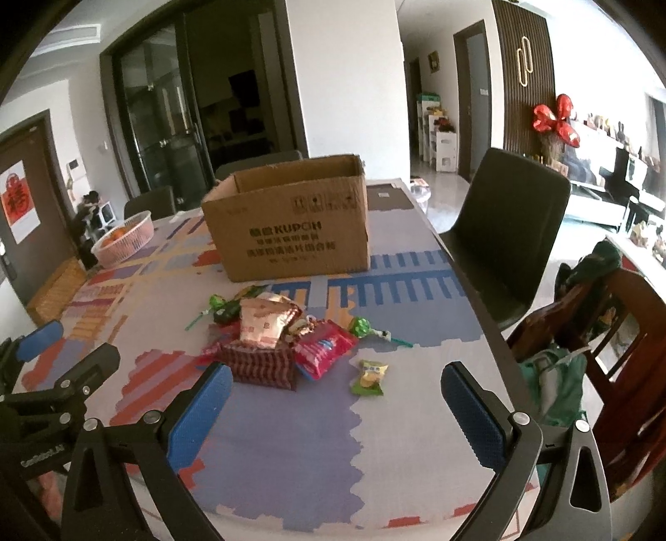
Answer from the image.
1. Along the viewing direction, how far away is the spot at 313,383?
Approximately 253 millimeters
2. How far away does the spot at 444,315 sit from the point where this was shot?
Approximately 301 millimeters
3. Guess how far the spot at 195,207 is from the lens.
Approximately 1708 millimeters
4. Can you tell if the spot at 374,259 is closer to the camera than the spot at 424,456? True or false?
False
